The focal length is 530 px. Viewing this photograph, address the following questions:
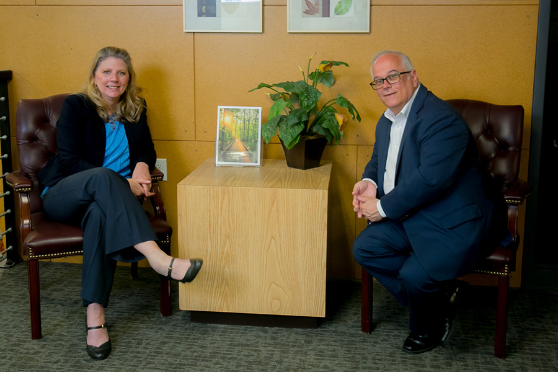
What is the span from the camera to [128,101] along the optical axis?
2.74 metres

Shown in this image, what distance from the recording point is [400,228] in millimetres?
2365

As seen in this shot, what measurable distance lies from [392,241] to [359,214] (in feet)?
0.63

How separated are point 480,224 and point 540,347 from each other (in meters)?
0.67

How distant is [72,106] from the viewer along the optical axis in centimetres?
256

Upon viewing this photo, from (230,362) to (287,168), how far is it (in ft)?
3.29

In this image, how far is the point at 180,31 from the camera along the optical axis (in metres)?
2.95

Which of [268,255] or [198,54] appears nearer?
[268,255]

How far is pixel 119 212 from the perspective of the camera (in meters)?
2.27

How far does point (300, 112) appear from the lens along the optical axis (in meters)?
2.59

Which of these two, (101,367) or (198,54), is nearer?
(101,367)

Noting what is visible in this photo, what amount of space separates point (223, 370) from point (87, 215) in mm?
875

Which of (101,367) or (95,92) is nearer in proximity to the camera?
(101,367)

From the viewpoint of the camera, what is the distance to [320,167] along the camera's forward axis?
2777mm

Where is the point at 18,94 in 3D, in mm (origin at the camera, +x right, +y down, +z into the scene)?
(-1527, -537, 3119)

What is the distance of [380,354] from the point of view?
227 centimetres

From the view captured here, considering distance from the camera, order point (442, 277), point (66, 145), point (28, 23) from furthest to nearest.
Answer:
point (28, 23) > point (66, 145) > point (442, 277)

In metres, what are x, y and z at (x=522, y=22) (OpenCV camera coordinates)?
(1.27, -0.85, 2.77)

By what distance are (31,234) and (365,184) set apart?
1.51m

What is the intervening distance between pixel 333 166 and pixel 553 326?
53.5 inches

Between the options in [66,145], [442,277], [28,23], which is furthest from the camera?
[28,23]

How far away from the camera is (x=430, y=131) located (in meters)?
2.15

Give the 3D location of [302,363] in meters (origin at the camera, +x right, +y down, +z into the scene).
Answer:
(0.10, 0.73, 2.20)
